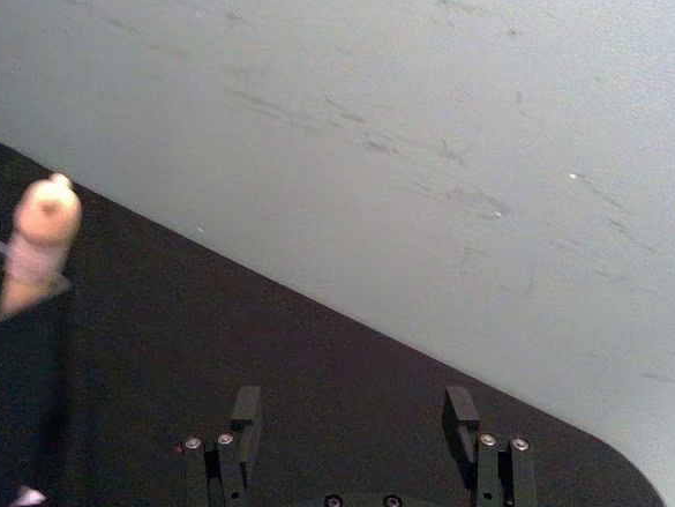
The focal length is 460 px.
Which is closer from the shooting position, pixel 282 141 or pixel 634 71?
pixel 634 71

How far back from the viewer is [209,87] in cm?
42.5

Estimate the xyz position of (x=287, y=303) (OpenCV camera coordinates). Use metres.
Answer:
(-0.047, 0.048, 0.434)

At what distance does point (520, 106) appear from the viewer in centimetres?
35.7

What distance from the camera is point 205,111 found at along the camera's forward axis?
1.427 feet

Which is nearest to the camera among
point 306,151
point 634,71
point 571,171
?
point 634,71

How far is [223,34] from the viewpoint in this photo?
1.328ft

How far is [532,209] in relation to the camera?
381mm

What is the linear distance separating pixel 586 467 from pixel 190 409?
13.01 inches

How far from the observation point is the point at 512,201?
1.257ft

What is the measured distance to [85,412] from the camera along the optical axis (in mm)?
281

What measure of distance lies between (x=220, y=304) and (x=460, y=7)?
310 mm

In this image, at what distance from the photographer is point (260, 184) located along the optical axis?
0.45 metres

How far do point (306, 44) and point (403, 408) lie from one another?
31.6 centimetres

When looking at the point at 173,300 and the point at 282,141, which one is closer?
the point at 173,300

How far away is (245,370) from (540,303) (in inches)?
10.35

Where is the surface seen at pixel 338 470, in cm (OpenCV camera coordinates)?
(0.1, 14.9, 31.0)

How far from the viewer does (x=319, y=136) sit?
41.2 centimetres

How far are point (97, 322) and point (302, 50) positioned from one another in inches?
10.94

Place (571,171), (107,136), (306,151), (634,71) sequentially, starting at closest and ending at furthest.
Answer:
(634,71)
(571,171)
(306,151)
(107,136)

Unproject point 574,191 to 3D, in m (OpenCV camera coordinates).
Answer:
(0.190, -0.050, 0.367)

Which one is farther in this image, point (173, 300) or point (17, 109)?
point (17, 109)

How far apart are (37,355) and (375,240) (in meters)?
0.30
